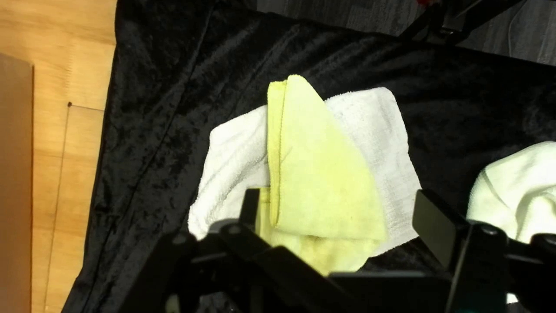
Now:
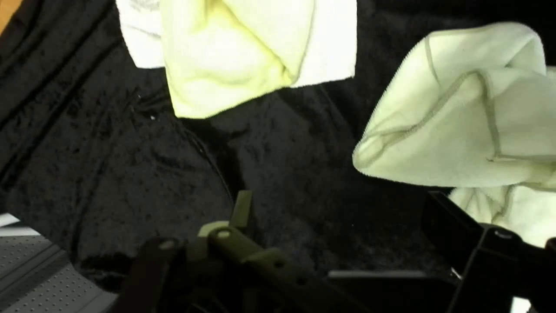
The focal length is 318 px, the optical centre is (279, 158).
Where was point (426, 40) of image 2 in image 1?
[483, 173]
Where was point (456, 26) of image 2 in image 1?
[501, 154]
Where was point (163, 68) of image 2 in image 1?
hidden
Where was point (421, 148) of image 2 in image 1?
hidden
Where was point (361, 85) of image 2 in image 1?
hidden
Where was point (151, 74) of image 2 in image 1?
hidden
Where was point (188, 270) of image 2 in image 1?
on the gripper
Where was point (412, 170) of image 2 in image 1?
hidden
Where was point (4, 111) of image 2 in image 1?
out of view
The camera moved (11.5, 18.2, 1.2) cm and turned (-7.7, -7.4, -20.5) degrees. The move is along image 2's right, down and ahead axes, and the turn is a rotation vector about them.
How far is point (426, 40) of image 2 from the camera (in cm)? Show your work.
Same point in image 1: (483, 173)
Lens distortion: small
Corrected for the turn = (483, 173) rotated by (7.7, 7.4, 20.5) degrees = (530, 215)
Parallax in y = 215 − 40 = 175 px
Pixels from centre = 215 − 158 = 57 px
Depth = (focal length × move down − pixels from centre × move ahead) / parallax = (318 × 18.2 − 57 × 1.2) / 175 = (5787.6 − 68.4) / 175 = 5719.2 / 175 = 32.7 cm
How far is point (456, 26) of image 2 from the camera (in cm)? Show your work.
Same point in image 1: (501, 154)
Lens distortion: small
Corrected for the turn = (501, 154) rotated by (7.7, 7.4, 20.5) degrees = (559, 203)
Parallax in y = 203 − 26 = 177 px
Pixels from centre = 203 − 158 = 45 px
Depth = (focal length × move down − pixels from centre × move ahead) / parallax = (318 × 18.2 − 45 × 1.2) / 177 = (5787.6 − 54) / 177 = 5733.6 / 177 = 32.4 cm
